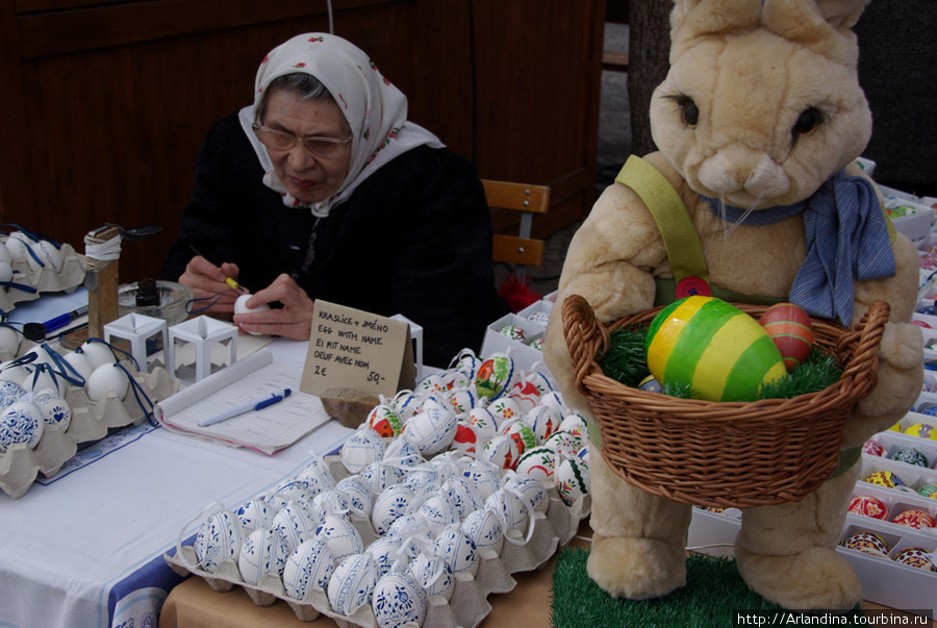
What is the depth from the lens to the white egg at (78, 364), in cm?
154.4
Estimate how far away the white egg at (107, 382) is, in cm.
153.3
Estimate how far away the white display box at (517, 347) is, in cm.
188.9
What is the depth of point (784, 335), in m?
1.071
